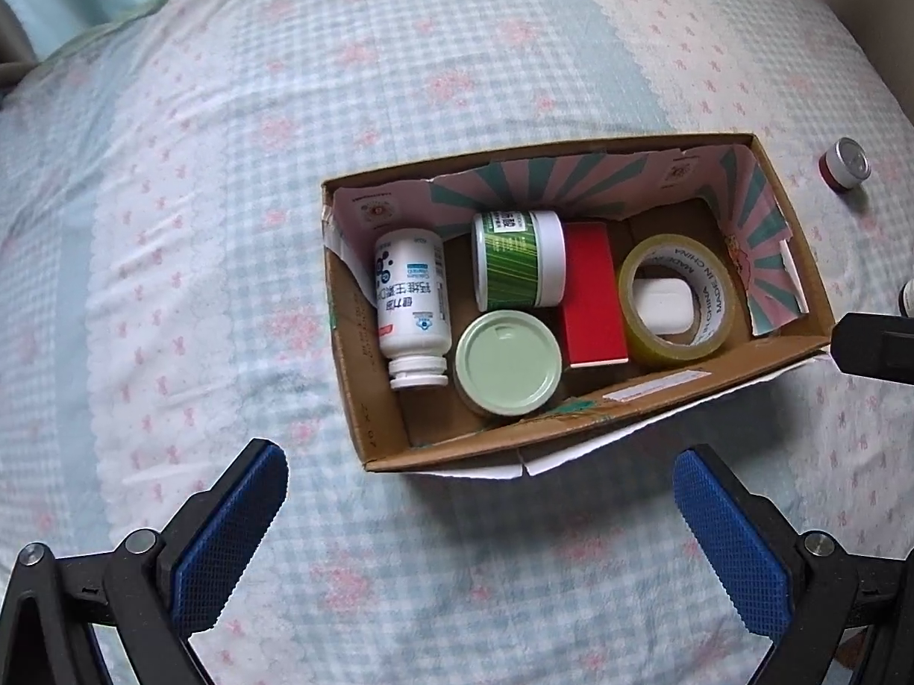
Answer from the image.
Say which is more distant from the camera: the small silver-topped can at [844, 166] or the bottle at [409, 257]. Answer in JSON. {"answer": "small silver-topped can"}
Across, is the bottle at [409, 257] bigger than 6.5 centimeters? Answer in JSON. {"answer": false}
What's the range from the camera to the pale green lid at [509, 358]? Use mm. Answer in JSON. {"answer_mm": 292}
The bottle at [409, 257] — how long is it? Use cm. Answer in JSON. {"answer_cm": 10.6}
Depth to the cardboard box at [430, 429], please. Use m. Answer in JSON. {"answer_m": 0.313}
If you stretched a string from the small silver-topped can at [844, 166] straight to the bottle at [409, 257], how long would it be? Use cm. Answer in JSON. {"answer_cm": 44.8}
